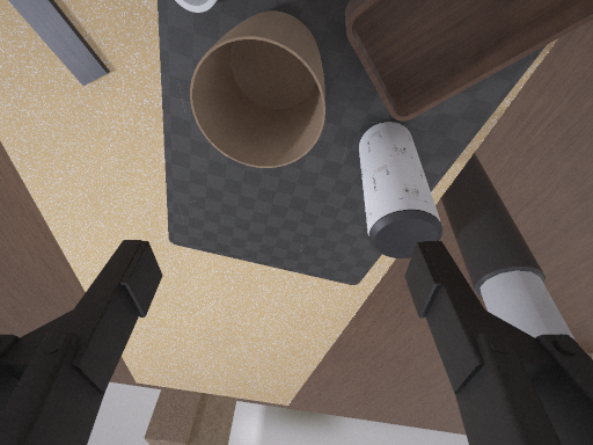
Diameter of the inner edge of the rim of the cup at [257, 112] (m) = 0.089
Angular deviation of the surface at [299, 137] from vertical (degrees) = 3
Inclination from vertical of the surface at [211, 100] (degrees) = 3
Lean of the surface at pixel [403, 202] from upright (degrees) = 0
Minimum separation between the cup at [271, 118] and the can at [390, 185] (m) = 0.062
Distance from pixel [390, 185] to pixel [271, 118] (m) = 0.128
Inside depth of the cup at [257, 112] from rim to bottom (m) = 0.086
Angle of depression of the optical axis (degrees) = 44
